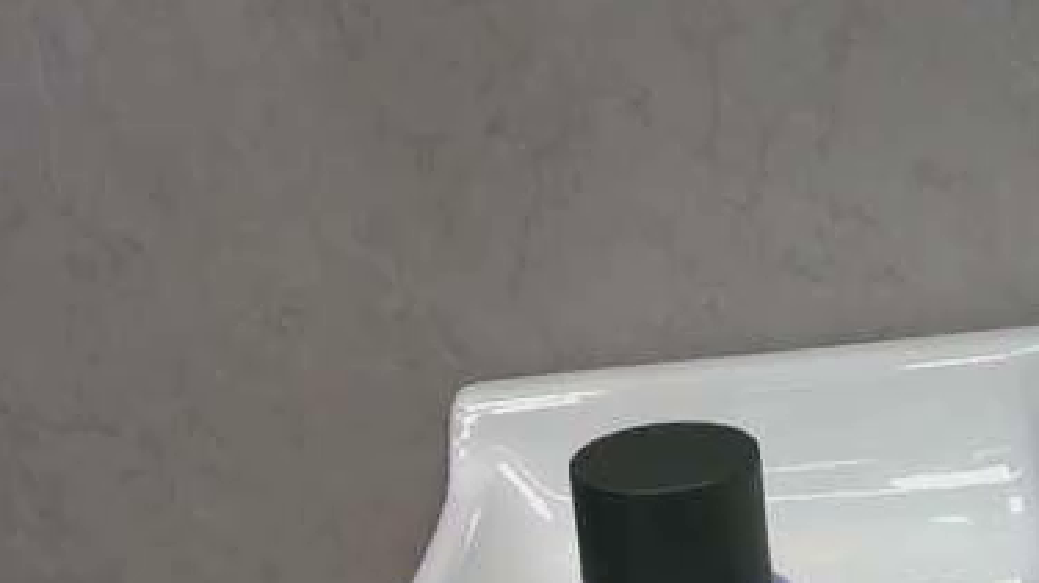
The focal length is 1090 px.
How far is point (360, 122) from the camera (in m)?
0.407
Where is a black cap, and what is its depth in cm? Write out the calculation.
Location: (670, 498)
Opposite edges: (577, 538), (764, 516)
Size in the image = √((764 - 577)² + (538 - 516)²) = 188 px
True size ≈ 3.3 cm
Distance = focal length × true size / size in the image = 1090 × 3.3 / 188 = 19.1 cm
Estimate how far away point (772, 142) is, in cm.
39.7
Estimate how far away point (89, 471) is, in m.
0.467
